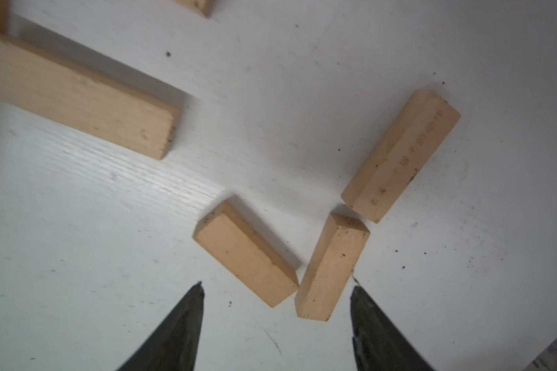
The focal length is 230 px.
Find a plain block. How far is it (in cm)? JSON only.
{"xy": [346, 234], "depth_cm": 14.3}
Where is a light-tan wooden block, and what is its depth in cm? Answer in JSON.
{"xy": [427, 119], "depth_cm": 12.1}
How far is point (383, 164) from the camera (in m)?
0.13
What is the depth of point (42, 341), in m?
0.16
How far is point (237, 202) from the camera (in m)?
0.14
